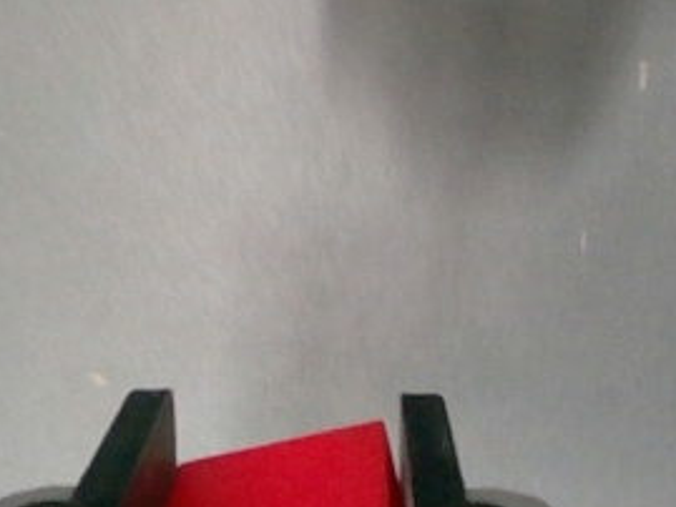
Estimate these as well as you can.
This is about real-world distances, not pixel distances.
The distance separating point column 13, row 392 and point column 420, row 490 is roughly 16.8 centimeters.
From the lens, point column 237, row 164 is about 21.5 centimeters away.
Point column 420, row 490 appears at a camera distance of 13.2 centimeters.
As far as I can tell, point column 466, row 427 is 25.9 centimeters from the camera.
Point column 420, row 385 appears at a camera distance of 25.2 centimeters.
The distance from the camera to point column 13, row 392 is 26.8 centimeters.
